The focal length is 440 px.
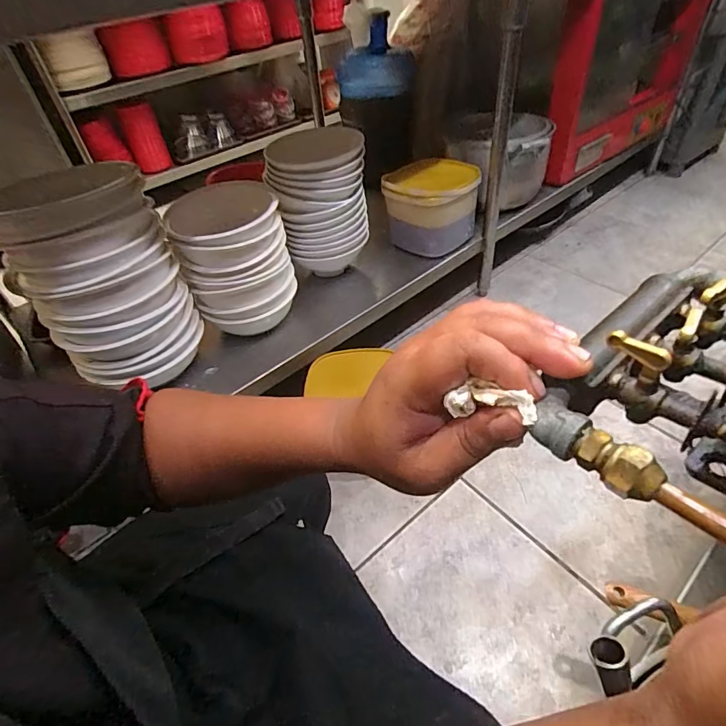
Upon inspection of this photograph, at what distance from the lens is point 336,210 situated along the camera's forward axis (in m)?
0.99

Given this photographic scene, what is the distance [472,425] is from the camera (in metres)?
0.21

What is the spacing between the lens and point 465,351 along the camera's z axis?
19.8cm

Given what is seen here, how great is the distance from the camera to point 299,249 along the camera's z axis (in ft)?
3.51

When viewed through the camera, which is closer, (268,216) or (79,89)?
(268,216)

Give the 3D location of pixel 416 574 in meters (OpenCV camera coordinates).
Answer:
(0.098, 0.385, 0.800)

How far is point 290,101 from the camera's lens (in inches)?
84.85

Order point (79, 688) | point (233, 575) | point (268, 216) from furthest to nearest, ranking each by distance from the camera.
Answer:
point (268, 216) > point (233, 575) > point (79, 688)

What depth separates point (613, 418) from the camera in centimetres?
101.0

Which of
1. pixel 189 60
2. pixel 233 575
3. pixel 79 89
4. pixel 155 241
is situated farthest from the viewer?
pixel 189 60

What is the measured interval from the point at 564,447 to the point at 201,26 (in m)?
2.21

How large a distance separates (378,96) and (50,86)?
1.19 meters

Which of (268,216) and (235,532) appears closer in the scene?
(235,532)

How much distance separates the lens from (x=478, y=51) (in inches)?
57.94

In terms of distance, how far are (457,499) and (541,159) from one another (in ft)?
3.05

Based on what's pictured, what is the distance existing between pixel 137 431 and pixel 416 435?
242 millimetres

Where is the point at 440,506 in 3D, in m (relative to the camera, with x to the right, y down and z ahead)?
(0.155, 0.290, 0.885)

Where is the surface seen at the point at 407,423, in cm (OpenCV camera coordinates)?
(2.2, 3.1, 22.1)

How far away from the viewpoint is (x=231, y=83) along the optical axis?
2.00 meters

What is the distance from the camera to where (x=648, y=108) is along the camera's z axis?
4.882ft

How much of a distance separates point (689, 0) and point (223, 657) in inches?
78.55

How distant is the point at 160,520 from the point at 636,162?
2.02 metres

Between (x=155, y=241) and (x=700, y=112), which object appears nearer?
(x=155, y=241)
